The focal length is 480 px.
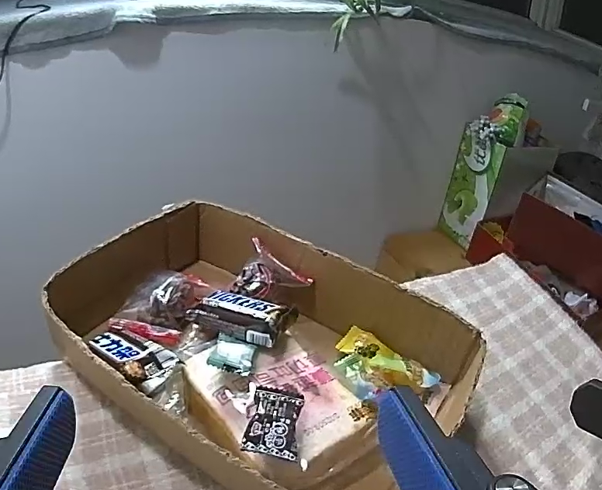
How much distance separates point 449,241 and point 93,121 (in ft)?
2.338

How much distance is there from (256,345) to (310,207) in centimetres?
54.7

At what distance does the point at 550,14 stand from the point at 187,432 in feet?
7.276

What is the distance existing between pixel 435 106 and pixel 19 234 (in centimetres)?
72.4

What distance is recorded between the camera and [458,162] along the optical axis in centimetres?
91.1

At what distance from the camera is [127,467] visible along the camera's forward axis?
0.242 m

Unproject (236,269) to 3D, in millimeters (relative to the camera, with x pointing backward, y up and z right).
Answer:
(-390, -20, -53)

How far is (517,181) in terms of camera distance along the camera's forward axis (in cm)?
85.3

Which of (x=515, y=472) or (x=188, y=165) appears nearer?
(x=515, y=472)

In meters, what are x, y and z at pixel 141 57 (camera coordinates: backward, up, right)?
(-0.558, 0.246, -0.198)

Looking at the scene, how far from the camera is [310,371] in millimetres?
269

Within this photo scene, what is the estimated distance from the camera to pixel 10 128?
0.524 m

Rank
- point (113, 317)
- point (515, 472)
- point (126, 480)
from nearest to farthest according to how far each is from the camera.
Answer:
point (126, 480) < point (515, 472) < point (113, 317)

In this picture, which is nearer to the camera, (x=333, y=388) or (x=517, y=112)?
(x=333, y=388)

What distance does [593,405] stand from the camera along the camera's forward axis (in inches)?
5.29

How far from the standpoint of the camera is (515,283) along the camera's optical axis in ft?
1.463

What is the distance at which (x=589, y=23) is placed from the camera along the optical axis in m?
1.685

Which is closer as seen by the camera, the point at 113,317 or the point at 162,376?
the point at 162,376

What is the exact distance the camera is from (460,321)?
0.977 feet

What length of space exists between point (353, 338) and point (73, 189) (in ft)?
1.540

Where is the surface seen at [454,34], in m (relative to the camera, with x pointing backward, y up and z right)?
(-0.745, 0.362, 0.276)

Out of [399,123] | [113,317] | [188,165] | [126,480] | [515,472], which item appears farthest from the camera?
[399,123]

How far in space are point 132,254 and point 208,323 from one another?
0.091m
